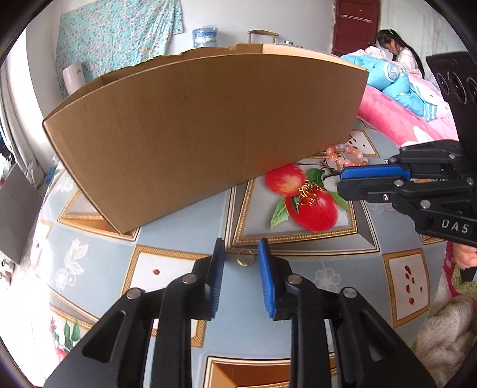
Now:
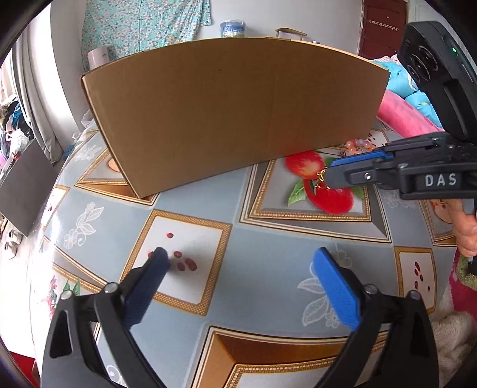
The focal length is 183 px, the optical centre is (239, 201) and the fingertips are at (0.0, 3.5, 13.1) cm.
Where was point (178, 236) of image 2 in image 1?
[165, 272]
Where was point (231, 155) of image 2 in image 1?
[209, 181]
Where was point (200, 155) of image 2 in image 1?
[176, 185]
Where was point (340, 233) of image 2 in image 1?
[326, 250]
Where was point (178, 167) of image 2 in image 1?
[155, 200]
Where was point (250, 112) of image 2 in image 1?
[224, 135]
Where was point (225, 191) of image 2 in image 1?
[206, 220]
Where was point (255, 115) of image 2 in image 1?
[230, 137]
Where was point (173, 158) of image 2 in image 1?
[149, 192]
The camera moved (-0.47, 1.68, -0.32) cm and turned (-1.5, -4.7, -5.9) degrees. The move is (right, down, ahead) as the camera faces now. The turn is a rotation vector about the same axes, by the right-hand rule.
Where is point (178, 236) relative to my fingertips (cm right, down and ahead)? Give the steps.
In image 1: (165, 272)
Lens distortion: too large to triangulate
Depth by eye ≈ 12.3 cm
Right of the camera ≈ -4.3 cm
Down from the camera ≈ 2.5 cm
Offset = (right, down, depth) - fingertips = (-4.3, 2.5, 12.3) - (0.0, 3.5, 13.1) = (-4.3, -1.0, -0.8) cm
Is that point where the fingertips would close? maybe
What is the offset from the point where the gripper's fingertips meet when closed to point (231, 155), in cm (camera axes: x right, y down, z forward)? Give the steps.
In image 1: (209, 181)
Lens distortion: small
Without the rotation = (209, 181) rotated by (1.5, 4.7, 5.9) degrees = (227, 174)
Shift in y = 174 - 155 = 19 px
Pixels from centre = 174 - 201 = -27 px
Depth = (focal length × move down - pixels from centre × move ahead) / shift = (183 × 1.68 - (-27) × (-0.32)) / 19 = (307.44 - 8.64) / 19 = 298.8 / 19 = 15.7 cm
Right of the camera = (x - centre x) × depth / focal length = (231 - 239) × 15.7 / 183 = -0.7 cm
Down from the camera = (y - centre y) × depth / focal length = (155 - 201) × 15.7 / 183 = -3.9 cm
Offset = (right, down, depth) - fingertips = (-0.7, -3.9, 15.7) - (0.0, 3.5, 13.1) = (-0.7, -7.4, 2.6) cm
Is that point where the fingertips would close? no
